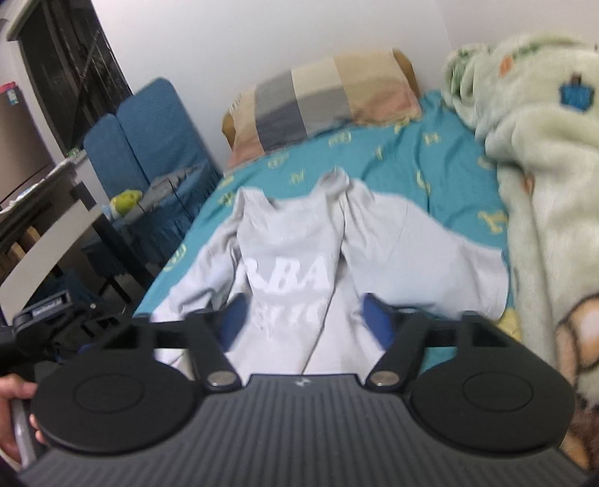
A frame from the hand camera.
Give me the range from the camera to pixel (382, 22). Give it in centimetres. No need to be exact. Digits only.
89
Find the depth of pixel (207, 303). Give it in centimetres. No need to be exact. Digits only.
39
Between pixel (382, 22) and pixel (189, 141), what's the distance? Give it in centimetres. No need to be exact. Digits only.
107
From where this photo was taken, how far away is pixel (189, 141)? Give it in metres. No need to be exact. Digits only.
1.27
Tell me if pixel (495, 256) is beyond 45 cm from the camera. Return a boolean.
false
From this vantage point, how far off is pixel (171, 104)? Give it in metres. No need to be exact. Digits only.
1.16
